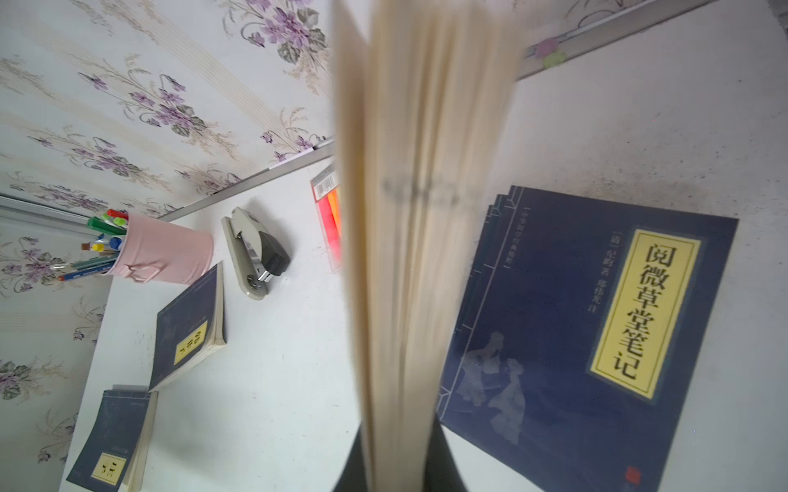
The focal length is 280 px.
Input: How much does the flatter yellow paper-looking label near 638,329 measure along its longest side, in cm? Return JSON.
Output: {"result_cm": 9}
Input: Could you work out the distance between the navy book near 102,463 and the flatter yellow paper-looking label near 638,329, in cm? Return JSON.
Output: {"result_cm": 76}
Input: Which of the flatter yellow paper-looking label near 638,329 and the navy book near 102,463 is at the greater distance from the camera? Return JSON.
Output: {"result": "navy book"}
